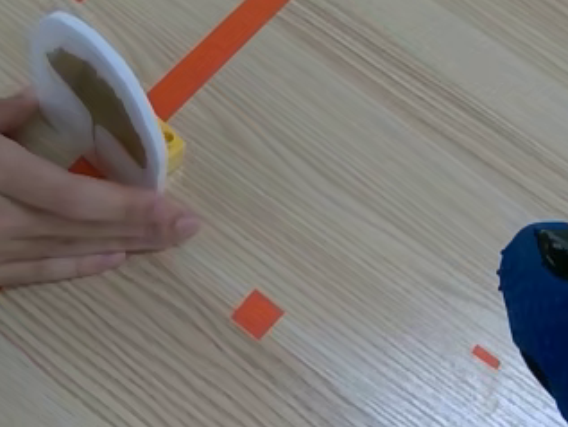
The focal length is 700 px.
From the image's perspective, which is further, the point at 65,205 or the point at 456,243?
the point at 456,243

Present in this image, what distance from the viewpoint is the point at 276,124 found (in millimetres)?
399

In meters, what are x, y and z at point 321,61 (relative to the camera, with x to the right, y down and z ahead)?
(0.022, -0.091, 0.422)

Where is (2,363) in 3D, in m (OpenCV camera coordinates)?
(-0.131, 0.070, 0.323)

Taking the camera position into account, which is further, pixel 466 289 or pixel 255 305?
pixel 466 289

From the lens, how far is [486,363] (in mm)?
364

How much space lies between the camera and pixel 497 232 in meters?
0.396

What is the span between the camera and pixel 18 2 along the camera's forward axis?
404 millimetres

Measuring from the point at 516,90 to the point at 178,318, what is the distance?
0.254 metres

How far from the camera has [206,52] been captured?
1.348 feet

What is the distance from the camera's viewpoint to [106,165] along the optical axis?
13.98 inches

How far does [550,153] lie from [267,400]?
22.8 centimetres

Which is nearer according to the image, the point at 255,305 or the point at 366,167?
the point at 255,305

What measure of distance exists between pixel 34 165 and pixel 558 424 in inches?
11.23

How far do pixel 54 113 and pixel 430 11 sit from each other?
0.803ft

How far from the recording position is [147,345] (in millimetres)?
338

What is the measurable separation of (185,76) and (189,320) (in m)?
0.143

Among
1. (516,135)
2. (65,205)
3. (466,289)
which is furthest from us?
(516,135)

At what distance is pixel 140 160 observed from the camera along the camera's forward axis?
32.1cm

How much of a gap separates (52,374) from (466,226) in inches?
9.11

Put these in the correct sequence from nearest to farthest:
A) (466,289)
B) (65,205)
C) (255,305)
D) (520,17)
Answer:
(65,205) < (255,305) < (466,289) < (520,17)

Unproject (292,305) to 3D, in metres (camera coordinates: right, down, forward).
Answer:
(0.005, 0.047, 0.359)

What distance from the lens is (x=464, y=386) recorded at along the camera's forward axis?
357mm
